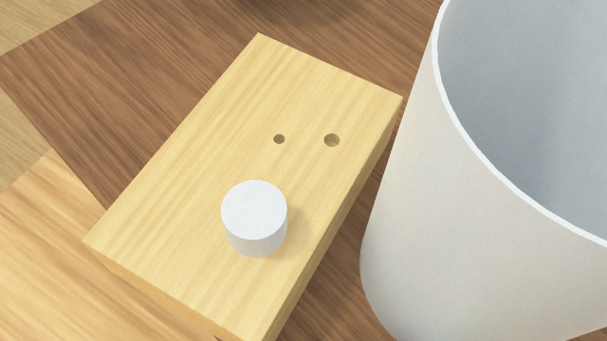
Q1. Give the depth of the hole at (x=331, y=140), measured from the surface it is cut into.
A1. About 1cm

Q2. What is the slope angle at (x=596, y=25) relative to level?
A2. About 89°

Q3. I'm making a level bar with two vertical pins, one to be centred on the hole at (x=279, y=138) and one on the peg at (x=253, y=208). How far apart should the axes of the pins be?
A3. About 6cm

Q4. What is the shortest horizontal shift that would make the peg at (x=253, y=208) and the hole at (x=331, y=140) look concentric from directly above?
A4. About 8cm

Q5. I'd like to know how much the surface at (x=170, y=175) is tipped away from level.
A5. About 0°

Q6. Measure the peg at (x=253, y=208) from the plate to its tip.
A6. About 3cm

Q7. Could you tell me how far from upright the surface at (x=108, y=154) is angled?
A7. About 90°

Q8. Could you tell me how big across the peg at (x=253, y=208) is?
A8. About 3cm

